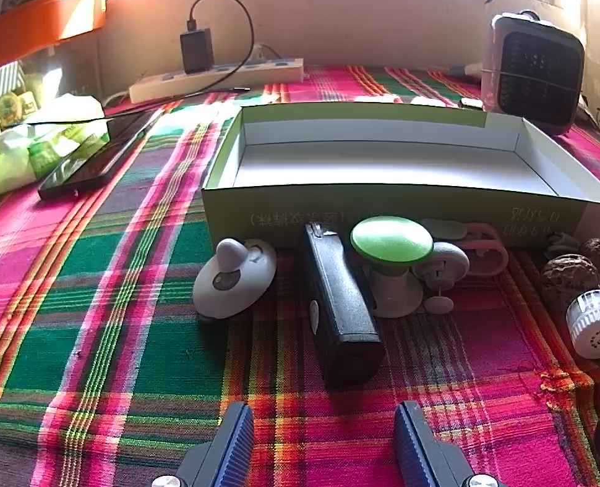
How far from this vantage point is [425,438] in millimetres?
86

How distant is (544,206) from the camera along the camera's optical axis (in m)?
0.170

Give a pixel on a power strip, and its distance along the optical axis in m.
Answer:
(206, 78), 0.493 m

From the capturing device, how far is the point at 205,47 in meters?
0.489

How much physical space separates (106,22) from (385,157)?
0.589 meters

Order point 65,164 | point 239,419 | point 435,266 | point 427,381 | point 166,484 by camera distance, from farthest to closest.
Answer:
point 65,164 → point 435,266 → point 427,381 → point 239,419 → point 166,484

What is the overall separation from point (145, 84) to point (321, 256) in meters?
0.492

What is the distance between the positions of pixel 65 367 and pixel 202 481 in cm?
10.7

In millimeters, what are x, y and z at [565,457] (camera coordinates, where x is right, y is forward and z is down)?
(94, 94, 71)

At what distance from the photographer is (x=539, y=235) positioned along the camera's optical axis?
0.596ft

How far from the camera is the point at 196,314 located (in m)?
0.160

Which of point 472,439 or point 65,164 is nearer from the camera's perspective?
point 472,439

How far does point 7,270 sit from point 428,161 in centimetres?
30.9

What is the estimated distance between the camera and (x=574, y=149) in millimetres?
344

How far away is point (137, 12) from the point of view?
53.7cm

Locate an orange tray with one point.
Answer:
[26, 29]

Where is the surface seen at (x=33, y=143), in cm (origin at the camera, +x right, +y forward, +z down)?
(-25.4, 29.3, -10.9)

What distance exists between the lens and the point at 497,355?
0.134 metres

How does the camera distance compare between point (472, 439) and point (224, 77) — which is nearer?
point (472, 439)
